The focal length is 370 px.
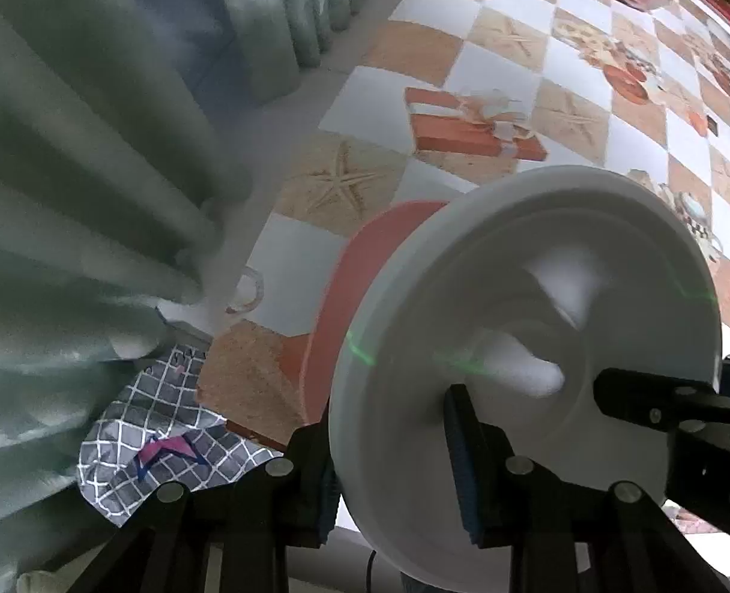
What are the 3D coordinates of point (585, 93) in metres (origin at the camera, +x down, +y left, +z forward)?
(-0.164, -0.171, 0.224)

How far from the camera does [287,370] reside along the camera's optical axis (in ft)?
0.65

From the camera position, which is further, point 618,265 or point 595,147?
point 595,147

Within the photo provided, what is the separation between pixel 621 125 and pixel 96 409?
0.87 meters

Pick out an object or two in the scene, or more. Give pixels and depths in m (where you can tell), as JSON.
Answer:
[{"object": "curtain", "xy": [65, 147]}, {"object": "table", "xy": [527, 69], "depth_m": 0.226}, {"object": "white plate", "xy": [527, 351]}, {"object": "grey checked cloth", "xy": [167, 435], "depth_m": 0.554}]

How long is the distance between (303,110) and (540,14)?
2.131 ft

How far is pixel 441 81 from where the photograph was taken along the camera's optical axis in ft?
0.73

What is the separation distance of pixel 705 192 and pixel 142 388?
0.85m

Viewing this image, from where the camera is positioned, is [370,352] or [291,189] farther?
[291,189]

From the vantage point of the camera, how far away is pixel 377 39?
0.748 ft

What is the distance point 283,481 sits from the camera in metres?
0.07

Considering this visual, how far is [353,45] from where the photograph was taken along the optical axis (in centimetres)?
81.0

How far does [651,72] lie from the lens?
0.23 meters

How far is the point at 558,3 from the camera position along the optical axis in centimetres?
23.9

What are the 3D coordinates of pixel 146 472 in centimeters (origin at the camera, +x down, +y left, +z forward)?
(33.0, 42.8, 56.5)

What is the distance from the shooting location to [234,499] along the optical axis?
2.71 inches

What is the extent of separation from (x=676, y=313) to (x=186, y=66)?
1166 mm
